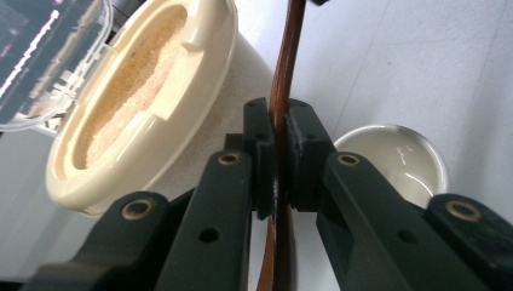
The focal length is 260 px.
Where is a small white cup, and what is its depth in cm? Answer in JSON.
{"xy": [401, 153], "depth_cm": 15.2}
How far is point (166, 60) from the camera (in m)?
0.23
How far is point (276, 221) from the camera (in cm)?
9.6
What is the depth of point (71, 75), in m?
0.24
